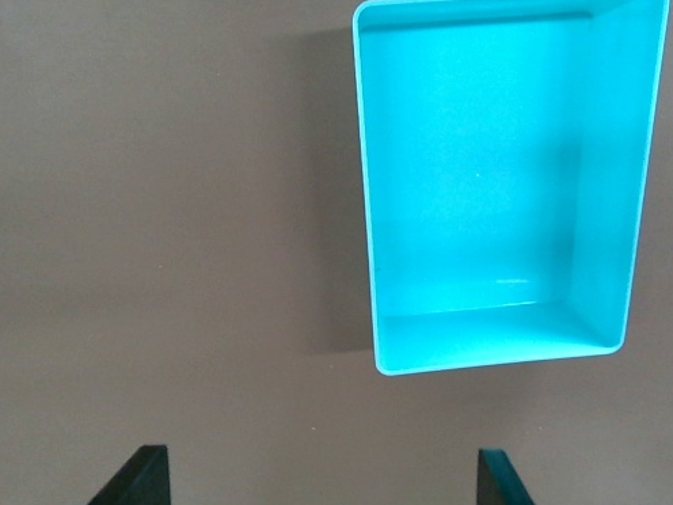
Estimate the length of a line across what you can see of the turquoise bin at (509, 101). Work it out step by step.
Real size ≈ 25.5 cm
Edges: (366, 188), (646, 170)
Apparent size = √((646 - 366)² + (188 - 170)²) = 281 px
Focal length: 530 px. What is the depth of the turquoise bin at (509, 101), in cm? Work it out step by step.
Depth = focal length · real size / apparent size = 530 · 25.5 / 281 = 48.1 cm
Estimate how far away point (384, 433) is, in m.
0.644
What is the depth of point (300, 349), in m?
0.595
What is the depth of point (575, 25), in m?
0.490
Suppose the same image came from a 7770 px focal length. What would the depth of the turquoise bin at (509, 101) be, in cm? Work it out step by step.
Depth = focal length · real size / apparent size = 7770 · 25.5 / 281 = 705.1 cm
